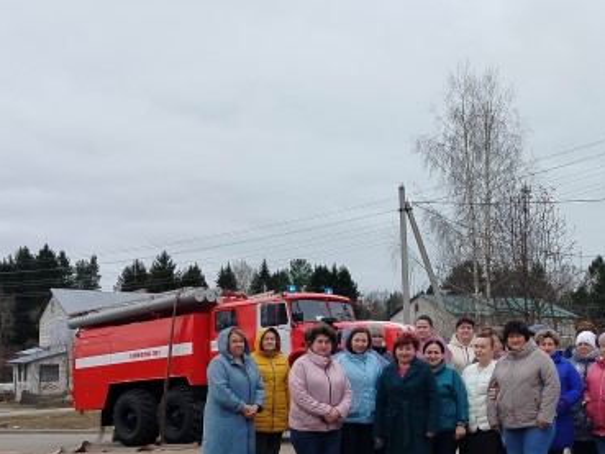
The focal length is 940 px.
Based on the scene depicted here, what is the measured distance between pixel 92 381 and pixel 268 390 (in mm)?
10689

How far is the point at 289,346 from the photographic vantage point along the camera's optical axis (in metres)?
15.5

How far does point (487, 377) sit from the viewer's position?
7.68 m

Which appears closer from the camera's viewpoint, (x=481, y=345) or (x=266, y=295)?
(x=481, y=345)

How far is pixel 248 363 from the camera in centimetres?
821

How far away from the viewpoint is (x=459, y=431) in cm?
743

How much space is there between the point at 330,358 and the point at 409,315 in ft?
62.5

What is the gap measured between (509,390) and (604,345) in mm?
1051

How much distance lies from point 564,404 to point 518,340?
32.4 inches

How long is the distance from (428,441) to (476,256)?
20.9 metres

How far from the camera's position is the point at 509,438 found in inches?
289

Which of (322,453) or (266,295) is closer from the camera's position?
(322,453)

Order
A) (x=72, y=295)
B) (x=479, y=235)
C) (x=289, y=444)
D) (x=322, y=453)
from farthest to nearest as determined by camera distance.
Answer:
(x=72, y=295) → (x=479, y=235) → (x=289, y=444) → (x=322, y=453)

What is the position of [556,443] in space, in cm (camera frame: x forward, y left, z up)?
(773, -217, -185)

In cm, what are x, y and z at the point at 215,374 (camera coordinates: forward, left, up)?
(792, 72, -125)

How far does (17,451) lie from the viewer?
18.4 m

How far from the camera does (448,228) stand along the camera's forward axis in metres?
31.2

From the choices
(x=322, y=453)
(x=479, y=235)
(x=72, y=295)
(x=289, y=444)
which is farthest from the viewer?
(x=72, y=295)

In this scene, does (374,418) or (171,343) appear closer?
(374,418)

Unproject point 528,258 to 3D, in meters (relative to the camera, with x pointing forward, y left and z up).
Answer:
(21.42, -5.27, -0.72)

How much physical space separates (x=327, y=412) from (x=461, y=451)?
1637 millimetres

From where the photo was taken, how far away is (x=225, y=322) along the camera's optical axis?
16.3 meters

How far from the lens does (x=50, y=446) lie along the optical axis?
19420mm
